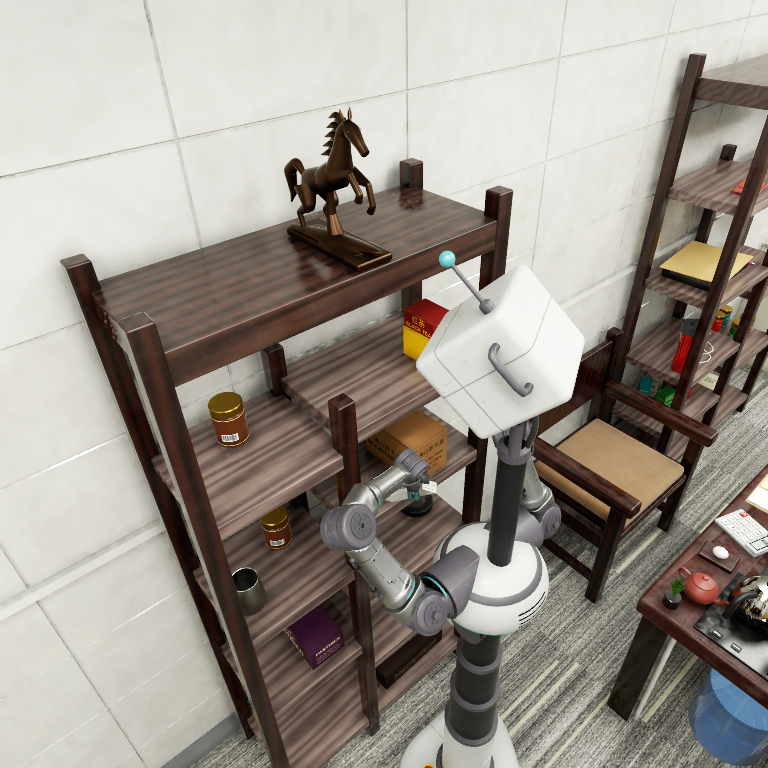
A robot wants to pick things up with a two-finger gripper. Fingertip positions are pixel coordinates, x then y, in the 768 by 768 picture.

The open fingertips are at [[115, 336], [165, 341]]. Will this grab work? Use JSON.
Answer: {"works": true}

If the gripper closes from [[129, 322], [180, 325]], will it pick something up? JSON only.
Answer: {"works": false, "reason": "slips"}

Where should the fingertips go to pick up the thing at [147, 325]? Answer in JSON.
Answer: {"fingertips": [[119, 346], [160, 330]]}

